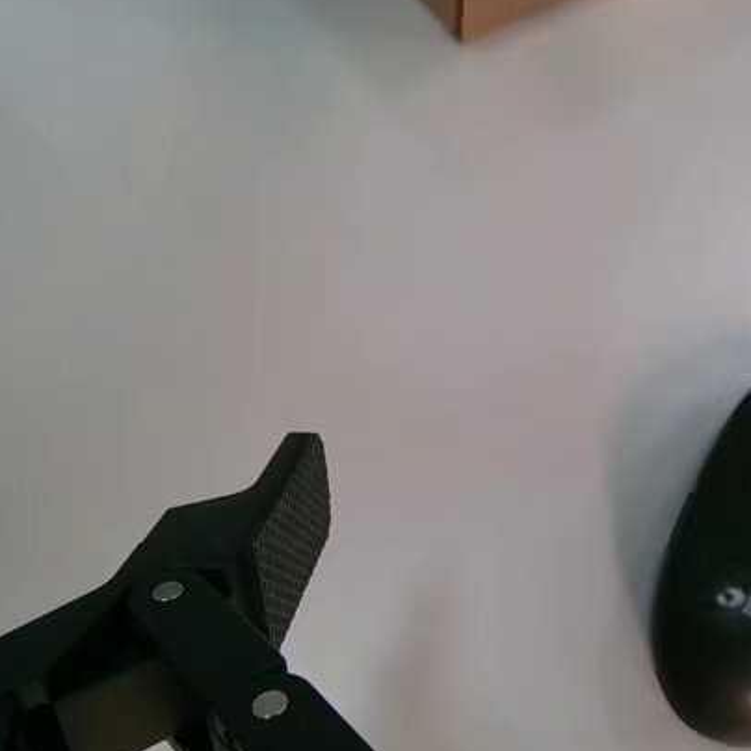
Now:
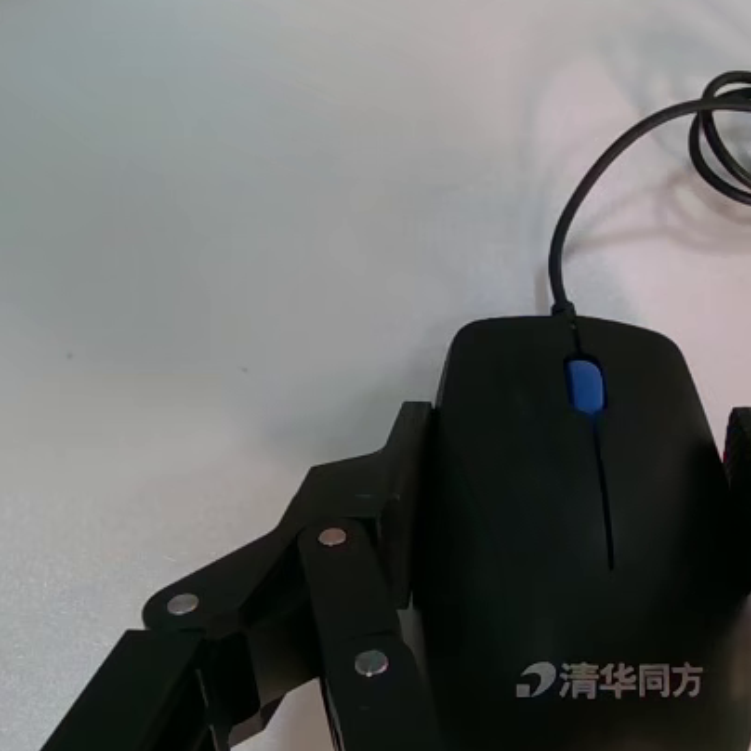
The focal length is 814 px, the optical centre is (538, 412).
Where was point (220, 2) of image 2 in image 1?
[637, 150]
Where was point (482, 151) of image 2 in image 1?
out of view
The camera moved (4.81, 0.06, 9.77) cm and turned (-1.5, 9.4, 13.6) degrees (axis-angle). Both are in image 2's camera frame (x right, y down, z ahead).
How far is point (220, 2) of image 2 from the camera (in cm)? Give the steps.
Match in image 1: (637, 150)
Lens distortion: small
With the camera's turn undone = (637, 150) rotated by (1.5, -9.4, -13.6) degrees = (437, 126)
Disparity in x = 437 − 220 = 217 px
Pixels from centre = 437 − 538 = -101 px
Depth = (focal length × move right − pixels from centre × move ahead) ÷ disparity = (814 × 4.81 − (-101) × 9.77) ÷ 217 = (3915.34 − (-986.77)) ÷ 217 = 4902.11 ÷ 217 = 22.6 cm
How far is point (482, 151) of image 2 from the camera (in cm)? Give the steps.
Match in image 1: out of view, so can't triangulate
Depth ≈ 21.9 cm
